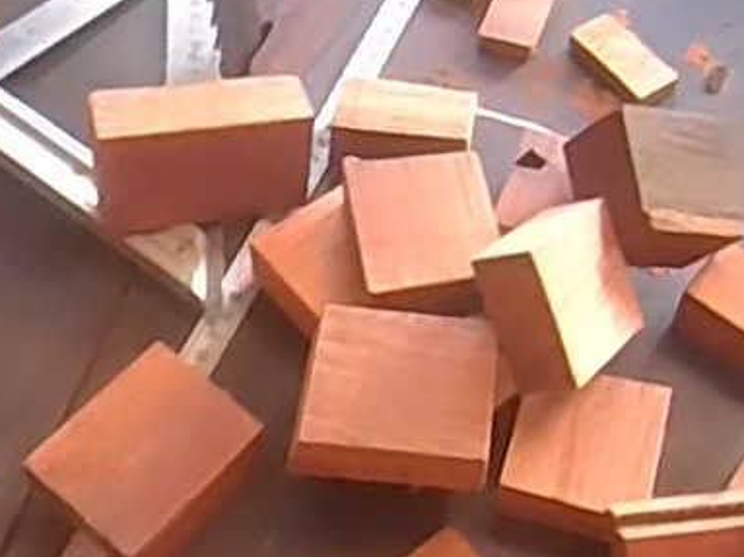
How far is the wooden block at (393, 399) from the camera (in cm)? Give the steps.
Endpoints: (301, 391), (494, 410)
True size ≈ 6.9 cm
Apparent size = √((494 - 301)² + (410 - 391)²) = 194 px
Focal length ≈ 1160 px
Depth = focal length × true size / apparent size = 1160 × 6.9 / 194 = 41.3 cm
